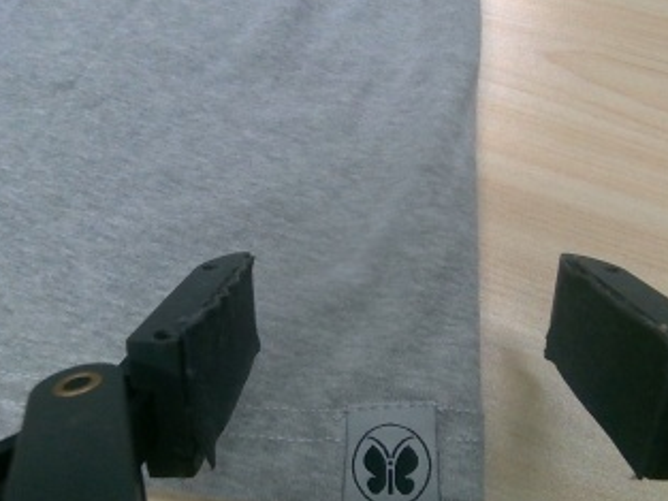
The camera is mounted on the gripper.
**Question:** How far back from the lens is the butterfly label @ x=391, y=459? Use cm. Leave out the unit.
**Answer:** 10.9

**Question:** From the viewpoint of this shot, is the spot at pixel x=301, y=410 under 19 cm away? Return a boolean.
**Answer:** true

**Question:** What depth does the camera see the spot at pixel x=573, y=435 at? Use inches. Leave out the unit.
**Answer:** 4.4

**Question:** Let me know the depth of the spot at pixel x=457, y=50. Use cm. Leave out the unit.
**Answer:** 17.3

